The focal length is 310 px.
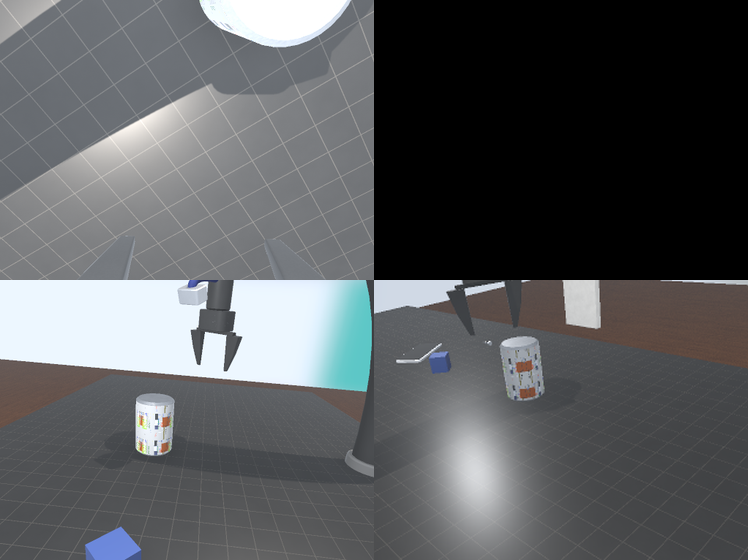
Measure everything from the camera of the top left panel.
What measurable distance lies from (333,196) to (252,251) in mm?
111

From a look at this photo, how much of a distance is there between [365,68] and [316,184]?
0.125m

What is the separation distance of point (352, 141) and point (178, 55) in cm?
19.5

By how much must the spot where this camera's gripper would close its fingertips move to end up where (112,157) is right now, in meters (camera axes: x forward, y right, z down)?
(0.163, -0.081, -0.030)

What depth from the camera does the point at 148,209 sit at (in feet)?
1.098

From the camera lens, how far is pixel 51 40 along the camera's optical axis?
260 mm

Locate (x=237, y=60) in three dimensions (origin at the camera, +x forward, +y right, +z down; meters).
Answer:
(0.278, 0.045, -0.071)

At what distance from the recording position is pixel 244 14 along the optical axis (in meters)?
0.159

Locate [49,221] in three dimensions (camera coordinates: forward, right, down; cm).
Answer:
(33.3, -15.0, 8.9)

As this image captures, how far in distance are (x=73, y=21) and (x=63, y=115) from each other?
0.085 metres

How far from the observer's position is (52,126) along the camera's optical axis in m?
0.291

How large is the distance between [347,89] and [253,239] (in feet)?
0.626

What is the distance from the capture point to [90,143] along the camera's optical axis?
0.300 metres

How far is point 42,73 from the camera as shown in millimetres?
271

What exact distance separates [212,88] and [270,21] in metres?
0.127

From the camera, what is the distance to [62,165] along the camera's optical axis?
1.009ft

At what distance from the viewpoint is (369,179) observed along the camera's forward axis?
1.103 ft

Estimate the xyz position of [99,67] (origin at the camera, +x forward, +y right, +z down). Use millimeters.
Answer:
(272, -77, -65)

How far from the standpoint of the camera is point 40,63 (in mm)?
267
